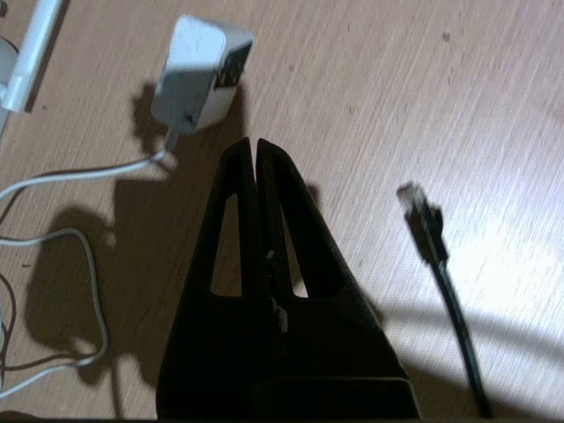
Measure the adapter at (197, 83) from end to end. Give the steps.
Actual span: about 6.0 cm
Edges: (182, 134), (217, 21)
Span in the image = sqrt((217 - 182)^2 + (134 - 21)^2) = 118 px
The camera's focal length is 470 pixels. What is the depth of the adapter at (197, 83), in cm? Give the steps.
Depth = focal length * actual span / span in the image = 470 * 6.0 / 118 = 23.9 cm
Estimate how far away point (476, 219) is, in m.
0.257
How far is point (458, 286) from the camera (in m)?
0.256
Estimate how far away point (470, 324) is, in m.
0.253
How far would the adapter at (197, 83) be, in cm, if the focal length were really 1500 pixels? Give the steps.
Depth = focal length * actual span / span in the image = 1500 * 6.0 / 118 = 76.3 cm
